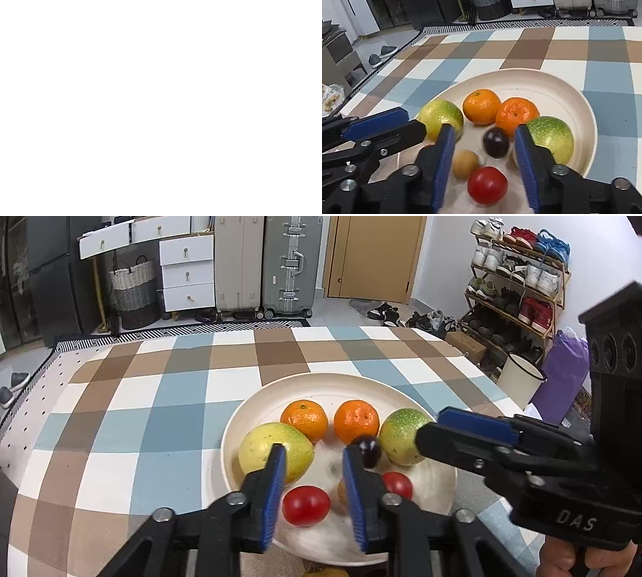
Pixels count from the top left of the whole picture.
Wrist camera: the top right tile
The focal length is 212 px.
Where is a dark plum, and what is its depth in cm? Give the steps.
Pixel: (496, 142)
Edge pixels: (496, 126), (496, 158)
Size in pixels = 158 - 126 = 32 px
Physical size: about 3.3 cm
Depth = focal length * physical size / size in pixels = 212 * 3.3 / 32 = 21.9 cm
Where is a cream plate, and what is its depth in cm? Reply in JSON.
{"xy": [543, 81], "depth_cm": 26.1}
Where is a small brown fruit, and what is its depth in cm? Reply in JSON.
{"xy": [465, 163], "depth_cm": 18.6}
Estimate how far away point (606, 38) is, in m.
0.335
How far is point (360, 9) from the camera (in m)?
3.385
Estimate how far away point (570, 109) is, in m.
0.220
